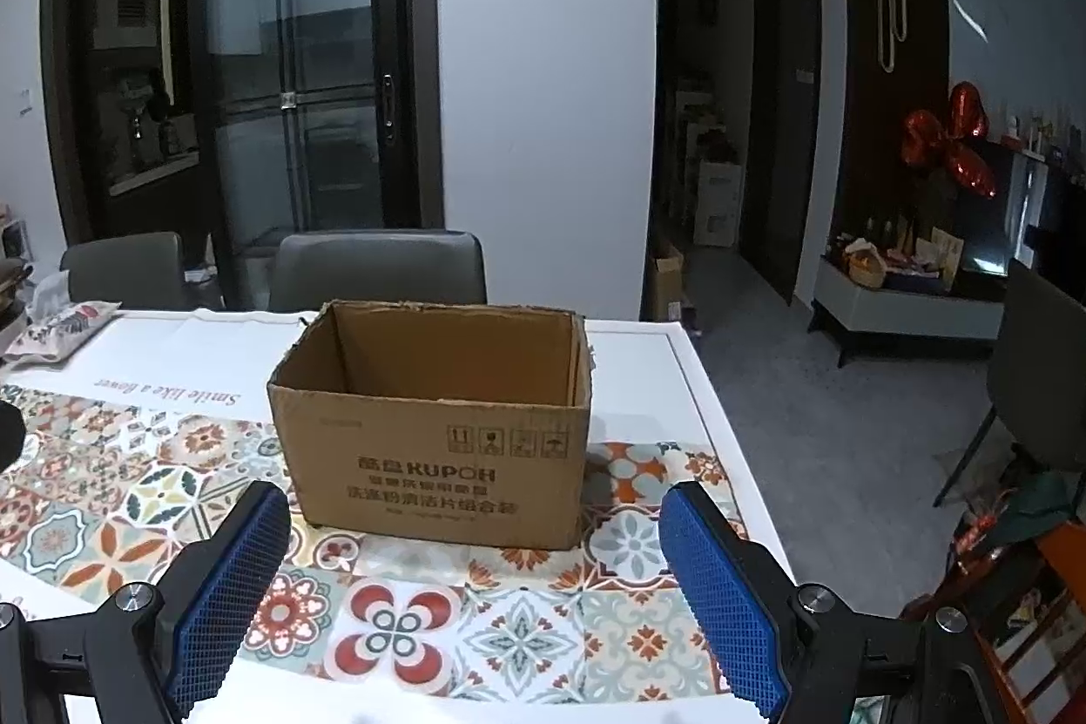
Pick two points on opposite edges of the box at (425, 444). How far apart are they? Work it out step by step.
Physical span ≈ 20.5 cm
Edge pixels: (419, 539), (435, 304)
Span in pixels = √((435 - 419)² + (539 - 304)²) = 236 px
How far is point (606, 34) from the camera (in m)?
1.25
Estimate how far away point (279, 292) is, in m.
0.88
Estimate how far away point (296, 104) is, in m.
1.52
